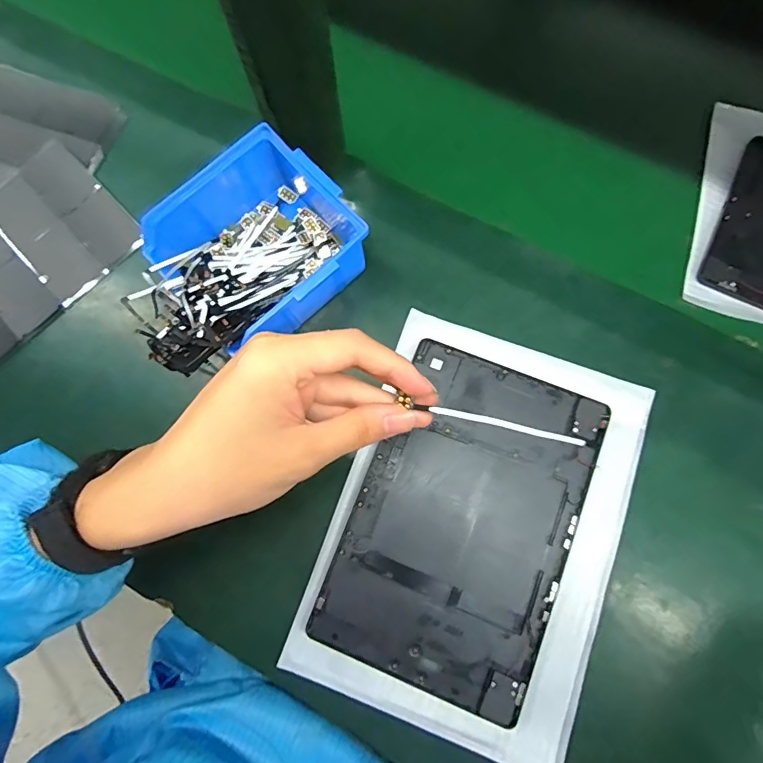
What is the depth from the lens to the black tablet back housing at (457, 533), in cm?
34.2
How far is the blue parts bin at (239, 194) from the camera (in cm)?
36.1
